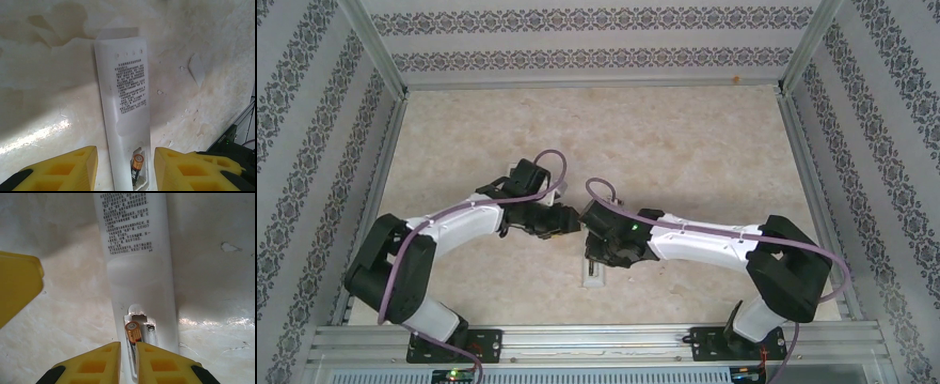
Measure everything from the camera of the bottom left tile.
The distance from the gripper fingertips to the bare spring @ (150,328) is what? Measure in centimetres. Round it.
3 centimetres
